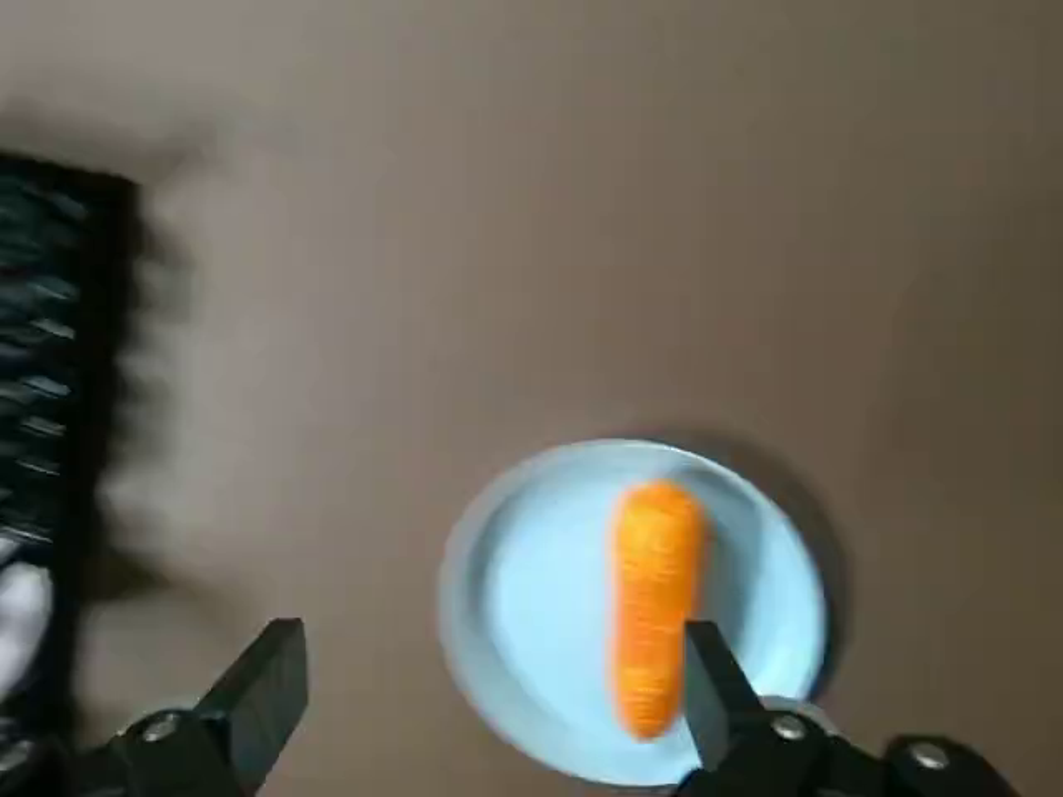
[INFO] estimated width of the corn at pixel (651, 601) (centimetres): 3.8
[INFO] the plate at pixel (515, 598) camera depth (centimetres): 34.3
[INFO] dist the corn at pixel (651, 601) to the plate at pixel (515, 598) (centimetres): 8.3
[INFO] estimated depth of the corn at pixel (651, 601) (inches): 11.5
